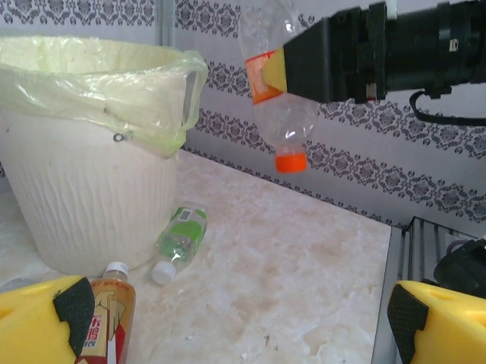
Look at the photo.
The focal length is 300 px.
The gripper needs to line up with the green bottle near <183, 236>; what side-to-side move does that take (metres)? left: 0.088 metres
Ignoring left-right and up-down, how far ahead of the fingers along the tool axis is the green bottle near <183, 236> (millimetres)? 312 millimetres
